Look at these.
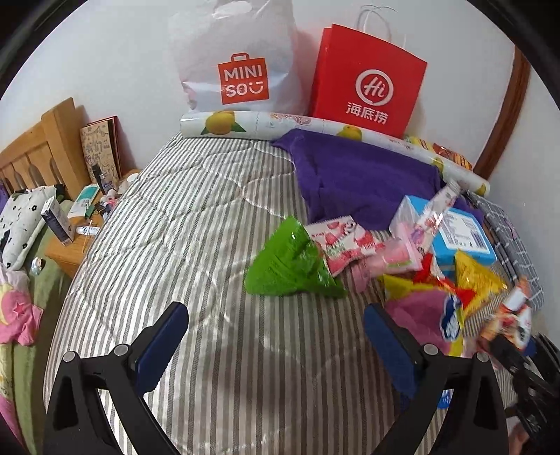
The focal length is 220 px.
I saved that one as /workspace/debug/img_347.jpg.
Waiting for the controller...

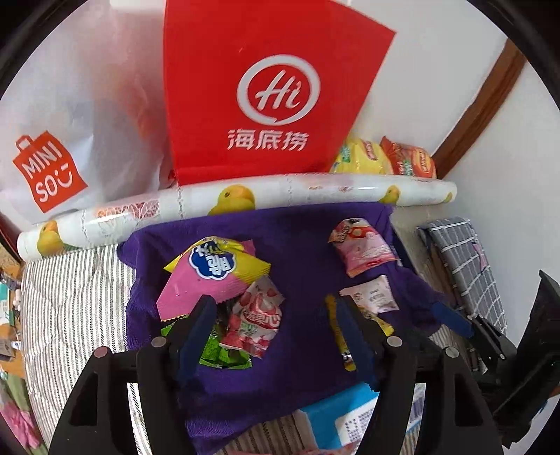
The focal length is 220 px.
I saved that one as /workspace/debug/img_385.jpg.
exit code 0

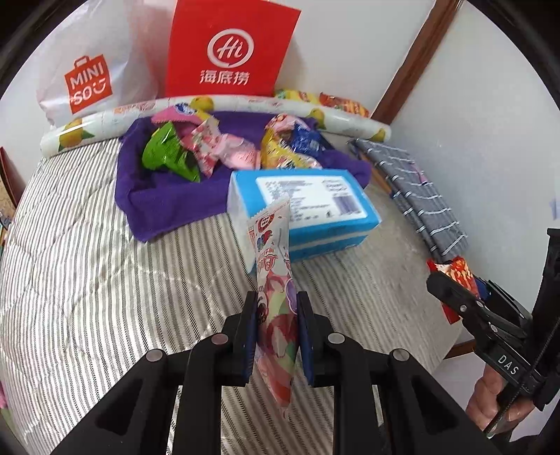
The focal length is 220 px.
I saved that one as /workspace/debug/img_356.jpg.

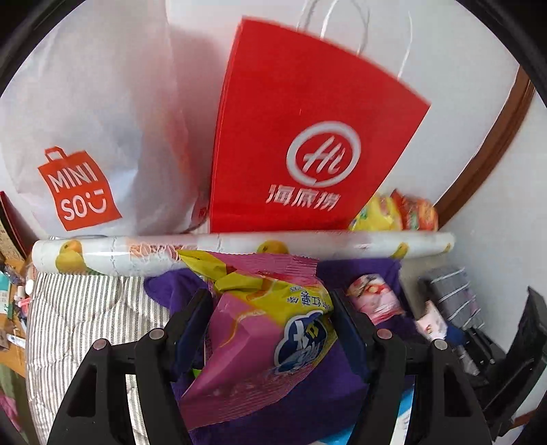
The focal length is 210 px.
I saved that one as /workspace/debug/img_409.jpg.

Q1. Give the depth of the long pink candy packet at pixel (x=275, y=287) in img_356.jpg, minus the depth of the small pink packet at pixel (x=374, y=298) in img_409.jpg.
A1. -13.2 centimeters.

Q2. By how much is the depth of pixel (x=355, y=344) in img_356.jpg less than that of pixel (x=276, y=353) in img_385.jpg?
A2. 12.3 centimeters.

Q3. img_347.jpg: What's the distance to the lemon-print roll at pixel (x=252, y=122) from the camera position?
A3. 34.4 centimeters.

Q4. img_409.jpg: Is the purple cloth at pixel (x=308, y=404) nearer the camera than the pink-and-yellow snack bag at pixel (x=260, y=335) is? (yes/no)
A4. No.

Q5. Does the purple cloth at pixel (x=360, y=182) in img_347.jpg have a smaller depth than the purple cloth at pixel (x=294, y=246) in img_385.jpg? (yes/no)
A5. No.

